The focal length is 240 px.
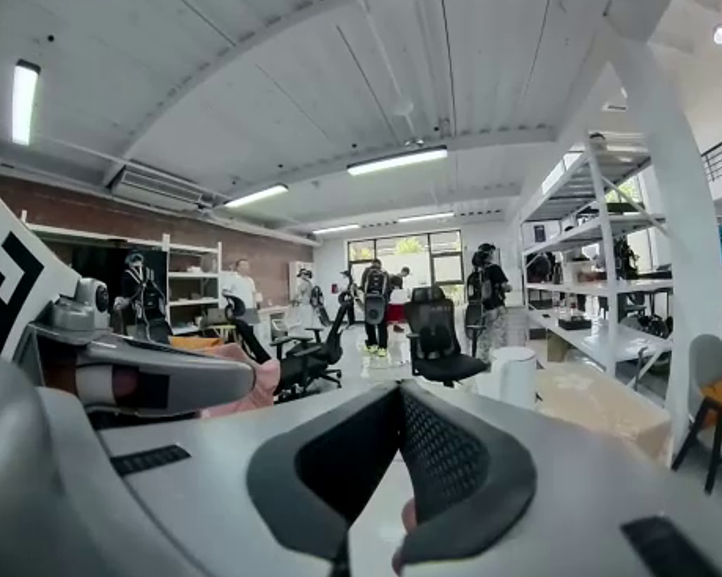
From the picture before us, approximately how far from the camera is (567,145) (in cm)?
181.8

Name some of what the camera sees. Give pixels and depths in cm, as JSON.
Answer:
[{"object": "white kettle", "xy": [512, 374], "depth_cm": 56.8}]

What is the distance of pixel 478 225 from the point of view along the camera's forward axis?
4.91 metres

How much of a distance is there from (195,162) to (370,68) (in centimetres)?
266.9

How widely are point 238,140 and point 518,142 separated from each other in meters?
3.34

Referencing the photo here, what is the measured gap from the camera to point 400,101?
5.156 feet

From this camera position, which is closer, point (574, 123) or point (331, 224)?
point (574, 123)

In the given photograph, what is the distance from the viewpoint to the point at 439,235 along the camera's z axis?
5.00 metres

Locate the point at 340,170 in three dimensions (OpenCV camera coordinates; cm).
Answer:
(-30.9, -157.1, 296.9)

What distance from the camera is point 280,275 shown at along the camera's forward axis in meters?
6.08

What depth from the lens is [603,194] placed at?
0.84 meters

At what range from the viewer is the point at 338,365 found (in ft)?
11.27

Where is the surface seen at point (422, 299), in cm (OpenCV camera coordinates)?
(59.9, 11.5, 227.7)

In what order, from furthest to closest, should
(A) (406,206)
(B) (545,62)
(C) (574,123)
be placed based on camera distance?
(A) (406,206) → (C) (574,123) → (B) (545,62)

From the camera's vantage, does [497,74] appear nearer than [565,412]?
No

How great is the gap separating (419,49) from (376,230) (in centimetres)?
407.9

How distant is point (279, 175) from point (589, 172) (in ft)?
12.41

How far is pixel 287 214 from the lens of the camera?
5170 mm
